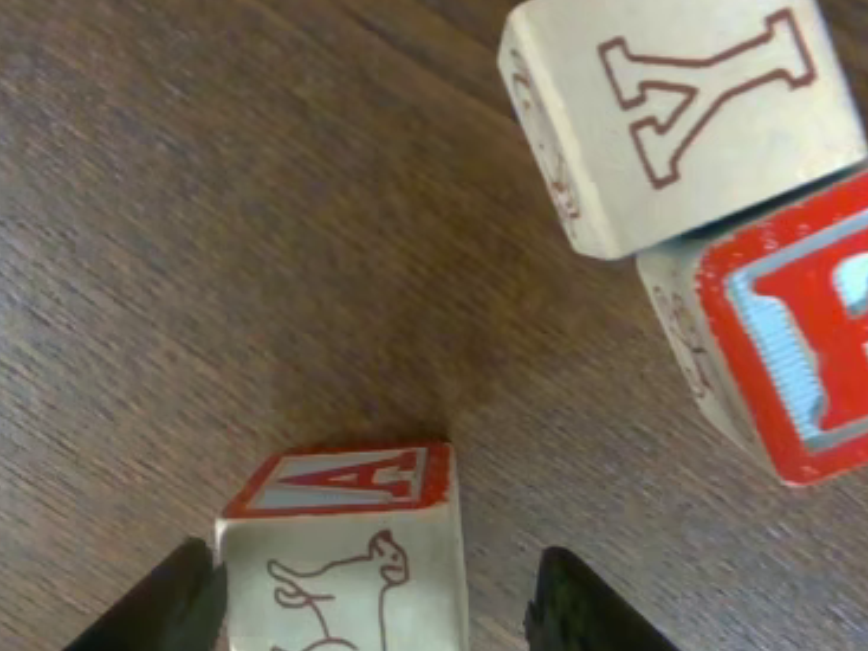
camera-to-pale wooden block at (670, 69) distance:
8.3 cm
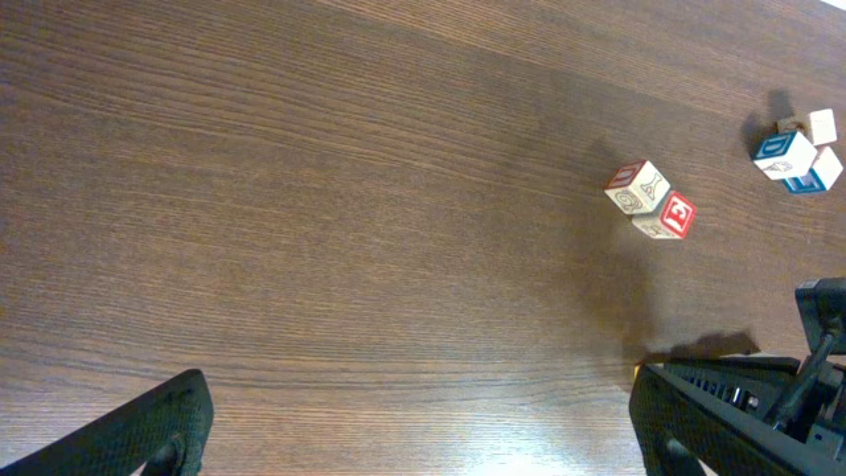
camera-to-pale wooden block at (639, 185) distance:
33.6 cm
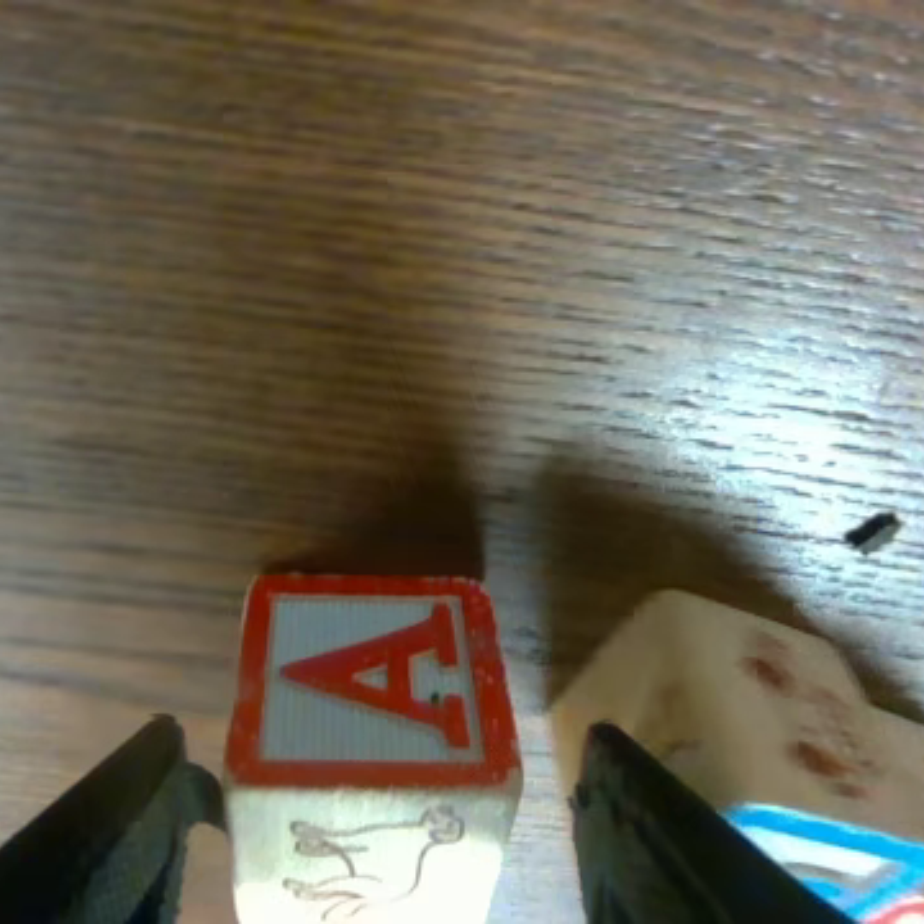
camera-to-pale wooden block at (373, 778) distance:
8.1 cm
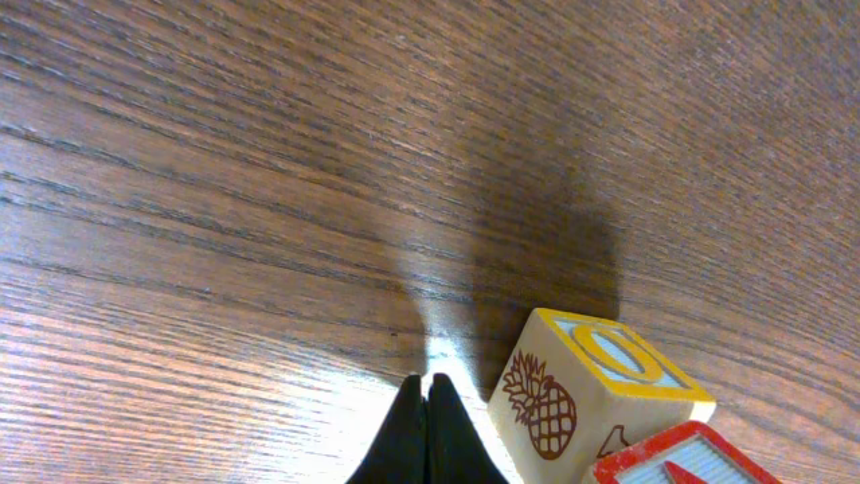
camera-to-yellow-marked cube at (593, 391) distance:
8.1 cm
